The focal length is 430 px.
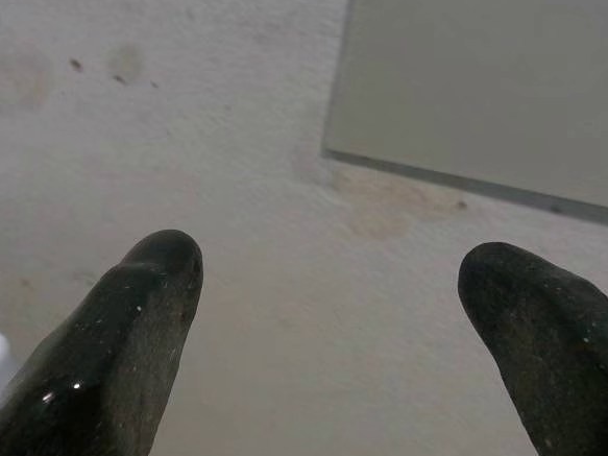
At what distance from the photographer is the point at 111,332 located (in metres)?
0.06

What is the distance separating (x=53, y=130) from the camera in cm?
34.2

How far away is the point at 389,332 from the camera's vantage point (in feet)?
1.09

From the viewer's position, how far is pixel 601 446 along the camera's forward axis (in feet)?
0.20

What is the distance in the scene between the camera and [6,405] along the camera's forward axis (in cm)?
5.4

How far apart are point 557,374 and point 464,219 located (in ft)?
0.71

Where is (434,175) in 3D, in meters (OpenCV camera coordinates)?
(0.082, -0.033, 0.267)

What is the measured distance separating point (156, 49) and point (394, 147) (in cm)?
17.3

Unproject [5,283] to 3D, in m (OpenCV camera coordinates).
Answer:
(-0.318, 0.059, 0.453)

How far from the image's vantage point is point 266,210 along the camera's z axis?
1.035 ft

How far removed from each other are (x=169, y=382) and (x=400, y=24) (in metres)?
0.22

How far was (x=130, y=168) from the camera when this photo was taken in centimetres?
33.6

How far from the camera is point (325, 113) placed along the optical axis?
270 millimetres

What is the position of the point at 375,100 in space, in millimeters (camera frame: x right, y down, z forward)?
(44, -77, 256)

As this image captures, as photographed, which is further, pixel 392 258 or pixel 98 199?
pixel 98 199

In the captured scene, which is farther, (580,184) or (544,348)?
(580,184)

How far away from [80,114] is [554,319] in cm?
35.0

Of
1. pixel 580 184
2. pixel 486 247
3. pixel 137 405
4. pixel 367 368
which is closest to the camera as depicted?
pixel 137 405

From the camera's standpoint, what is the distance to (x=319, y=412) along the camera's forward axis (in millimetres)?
397

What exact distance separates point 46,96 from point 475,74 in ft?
1.02

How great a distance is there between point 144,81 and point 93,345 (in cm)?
28.0

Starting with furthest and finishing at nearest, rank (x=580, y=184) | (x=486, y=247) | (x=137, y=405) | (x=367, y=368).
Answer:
(x=367, y=368)
(x=580, y=184)
(x=486, y=247)
(x=137, y=405)

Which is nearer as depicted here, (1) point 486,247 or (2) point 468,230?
(1) point 486,247
